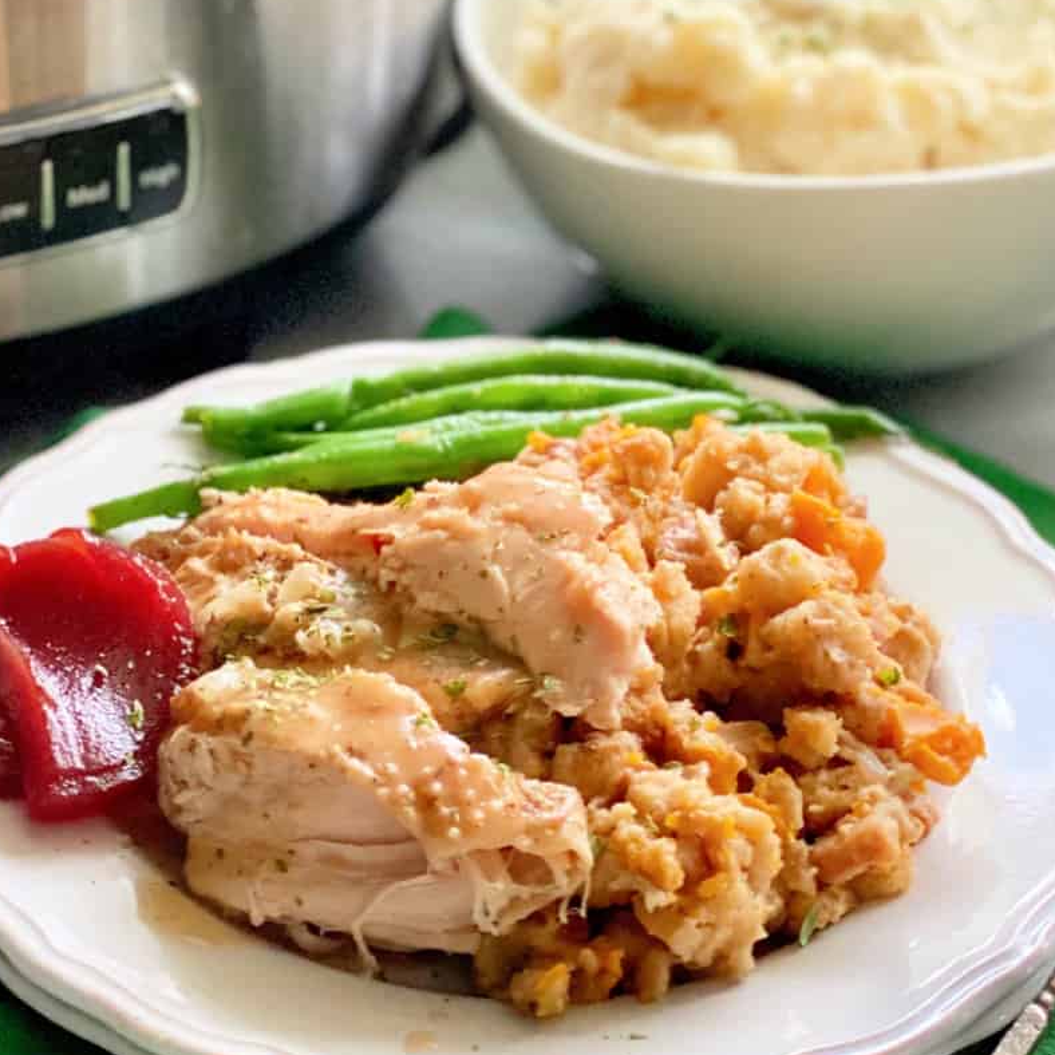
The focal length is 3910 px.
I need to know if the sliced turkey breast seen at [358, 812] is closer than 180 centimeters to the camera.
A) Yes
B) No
A
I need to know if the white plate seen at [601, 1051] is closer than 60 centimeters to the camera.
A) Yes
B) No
B
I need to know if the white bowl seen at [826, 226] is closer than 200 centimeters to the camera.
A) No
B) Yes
B
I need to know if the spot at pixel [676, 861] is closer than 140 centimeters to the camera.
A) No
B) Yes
B
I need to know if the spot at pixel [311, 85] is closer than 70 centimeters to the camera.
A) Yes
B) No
B
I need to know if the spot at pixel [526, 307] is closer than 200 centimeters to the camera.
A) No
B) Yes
B
